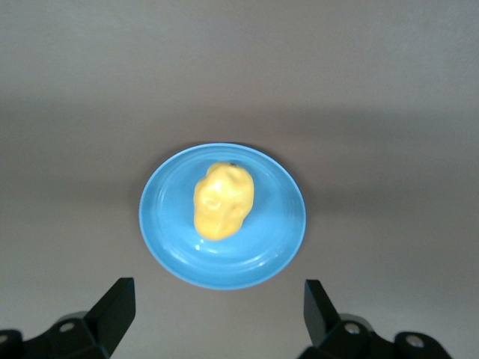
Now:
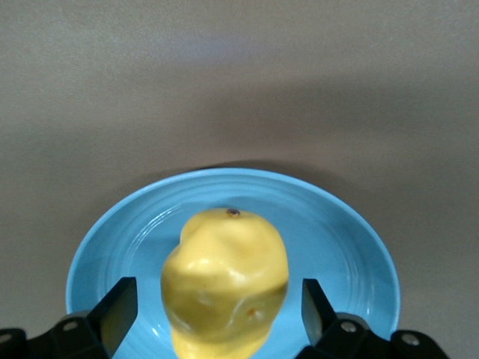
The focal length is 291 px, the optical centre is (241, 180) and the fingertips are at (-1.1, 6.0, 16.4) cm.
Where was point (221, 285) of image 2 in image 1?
[224, 193]
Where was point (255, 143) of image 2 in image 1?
[248, 134]
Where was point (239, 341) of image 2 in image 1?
[228, 220]
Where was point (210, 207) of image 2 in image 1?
[221, 161]
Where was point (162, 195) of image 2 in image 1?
[198, 153]
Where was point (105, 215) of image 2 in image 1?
[171, 158]
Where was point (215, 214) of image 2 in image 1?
[225, 163]
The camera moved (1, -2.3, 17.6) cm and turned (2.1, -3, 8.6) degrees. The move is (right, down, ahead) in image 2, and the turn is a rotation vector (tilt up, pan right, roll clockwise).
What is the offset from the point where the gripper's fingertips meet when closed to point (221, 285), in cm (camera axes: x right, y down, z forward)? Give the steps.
Same point in image 1: (224, 193)
Lens distortion: small
Corrected for the turn = (224, 193) rotated by (-2.1, 3, -8.6) degrees = (242, 205)
Parallax in y = 205 - 285 = -80 px
Pixels from centre = 205 - 180 = 25 px
Depth = (focal length × move down - pixels from centre × move ahead) / parallax = (291 × (-2.3) - 25 × 17.6) / (-80) = (-669.3 - 440) / (-80) = -1109.3 / (-80) = 13.9 cm
Right of the camera = (x - centre x) × depth / focal length = (221 - 241) × 13.9 / 291 = -1.0 cm
Down from the camera = (y - centre y) × depth / focal length = (285 - 180) × 13.9 / 291 = 5.0 cm
From the fingertips = (right, down, depth) - fingertips = (-1.0, 5.0, 13.9) - (-1.1, 6.0, 16.4) = (0.1, -1.0, -2.5) cm
Would closing now pinch that exact spot? maybe
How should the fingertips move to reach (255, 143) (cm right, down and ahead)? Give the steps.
Same point in image 1: (248, 134)
Lens distortion: small
Corrected for the turn = (248, 134) rotated by (-2.1, 3, -8.6) degrees = (257, 143)
Parallax in x = 257 - 255 = 2 px, too small to triangulate
Depth by eye ≈ 17.0 cm
Right of the camera = (x - centre x) × depth / focal length = (255 - 241) × 17.0 / 291 = 0.8 cm
Down from the camera = (y - centre y) × depth / focal length = (143 - 180) × 17.0 / 291 = -2.2 cm
From the fingertips = (right, down, depth) - fingertips = (0.8, -2.2, 17.0) - (-1.1, 6.0, 16.4) = (1.9, -8.2, 0.6) cm
Would closing now pinch that exact spot? no
